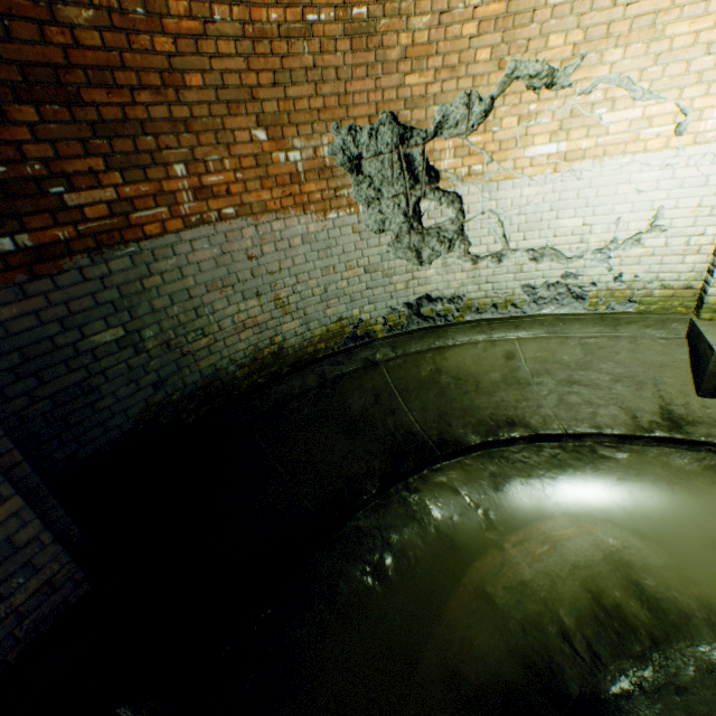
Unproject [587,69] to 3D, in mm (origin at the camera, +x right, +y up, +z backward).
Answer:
(2047, 2565, -3188)

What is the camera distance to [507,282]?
4.28 meters

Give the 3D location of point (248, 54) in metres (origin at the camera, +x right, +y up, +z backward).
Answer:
(-0.82, 2.29, -2.70)

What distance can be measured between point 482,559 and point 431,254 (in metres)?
3.07

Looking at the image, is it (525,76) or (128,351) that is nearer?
(128,351)

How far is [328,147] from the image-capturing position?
3350 millimetres

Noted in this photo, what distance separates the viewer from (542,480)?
3.14 metres

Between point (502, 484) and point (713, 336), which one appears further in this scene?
point (713, 336)

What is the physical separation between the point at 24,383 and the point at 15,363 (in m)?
0.14

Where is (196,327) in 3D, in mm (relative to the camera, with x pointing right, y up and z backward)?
(-1452, 276, -3215)

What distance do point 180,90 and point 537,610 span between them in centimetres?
430

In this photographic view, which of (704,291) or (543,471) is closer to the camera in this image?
(543,471)

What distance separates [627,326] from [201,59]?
4.83m

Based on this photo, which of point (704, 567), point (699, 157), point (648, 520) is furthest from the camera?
point (699, 157)

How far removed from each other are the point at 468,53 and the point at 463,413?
3.36 metres

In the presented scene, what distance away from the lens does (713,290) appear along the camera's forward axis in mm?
3594

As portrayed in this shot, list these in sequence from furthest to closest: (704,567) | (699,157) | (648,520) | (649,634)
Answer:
1. (699,157)
2. (648,520)
3. (704,567)
4. (649,634)

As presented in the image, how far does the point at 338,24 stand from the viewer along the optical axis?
283cm

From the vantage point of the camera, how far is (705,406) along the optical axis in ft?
11.2

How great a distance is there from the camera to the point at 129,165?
8.32 feet

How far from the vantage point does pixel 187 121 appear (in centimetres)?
270

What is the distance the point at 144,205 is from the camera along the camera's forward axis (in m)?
2.68

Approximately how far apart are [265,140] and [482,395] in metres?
3.31
